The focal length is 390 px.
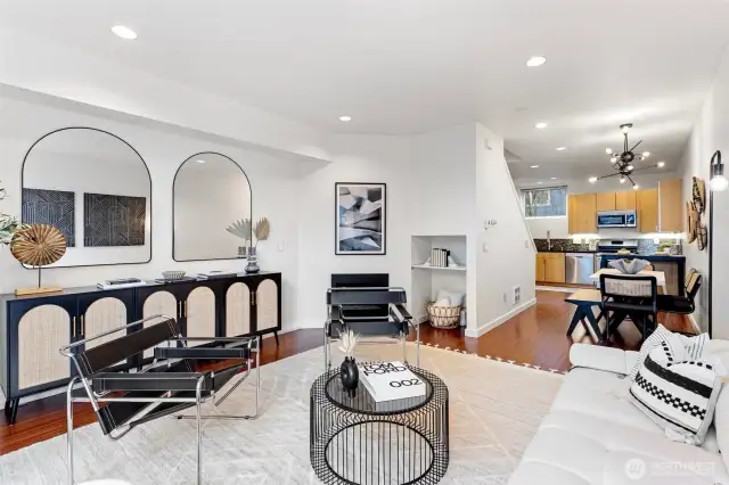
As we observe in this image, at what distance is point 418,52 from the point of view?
2895 mm

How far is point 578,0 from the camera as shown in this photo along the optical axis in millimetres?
2270

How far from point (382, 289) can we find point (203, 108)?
99.0 inches

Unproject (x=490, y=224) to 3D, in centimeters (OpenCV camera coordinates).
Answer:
(166, -23, 509)

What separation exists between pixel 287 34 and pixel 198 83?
49.5 inches

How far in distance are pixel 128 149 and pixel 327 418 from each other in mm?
3042

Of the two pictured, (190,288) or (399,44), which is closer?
(399,44)

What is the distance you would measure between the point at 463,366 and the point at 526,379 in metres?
0.58

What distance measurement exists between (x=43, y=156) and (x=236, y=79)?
166 centimetres

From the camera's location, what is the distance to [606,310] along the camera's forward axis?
14.1 feet

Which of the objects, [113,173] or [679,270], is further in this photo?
[679,270]

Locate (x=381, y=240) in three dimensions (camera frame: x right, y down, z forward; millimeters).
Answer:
(226, -23, 5270)

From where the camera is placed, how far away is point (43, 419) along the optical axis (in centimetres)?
265

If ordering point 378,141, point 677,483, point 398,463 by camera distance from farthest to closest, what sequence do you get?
point 378,141 → point 398,463 → point 677,483

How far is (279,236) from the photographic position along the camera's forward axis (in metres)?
5.04

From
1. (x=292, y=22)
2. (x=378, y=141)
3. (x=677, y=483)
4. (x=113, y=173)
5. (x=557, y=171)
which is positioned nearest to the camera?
(x=677, y=483)

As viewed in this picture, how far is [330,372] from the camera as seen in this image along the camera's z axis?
241 cm

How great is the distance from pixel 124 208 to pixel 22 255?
0.94 meters

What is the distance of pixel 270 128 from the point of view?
14.2 ft

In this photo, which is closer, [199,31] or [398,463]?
[398,463]

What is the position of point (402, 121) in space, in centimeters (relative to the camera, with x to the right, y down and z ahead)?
(45, -145, 460)

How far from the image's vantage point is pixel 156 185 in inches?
152

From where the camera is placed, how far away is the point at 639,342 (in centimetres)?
449
